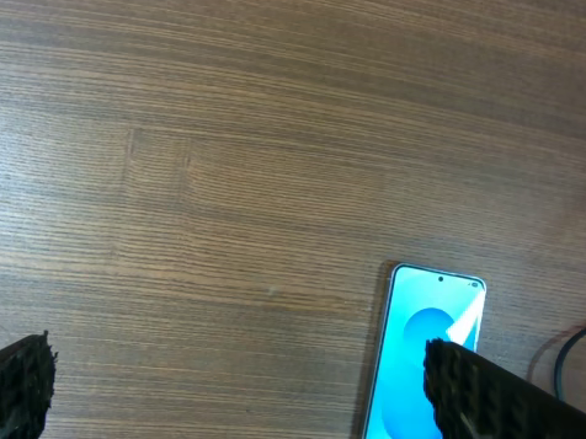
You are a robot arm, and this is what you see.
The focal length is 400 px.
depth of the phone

The depth is 276 mm.

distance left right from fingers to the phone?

132 mm to the right or so.

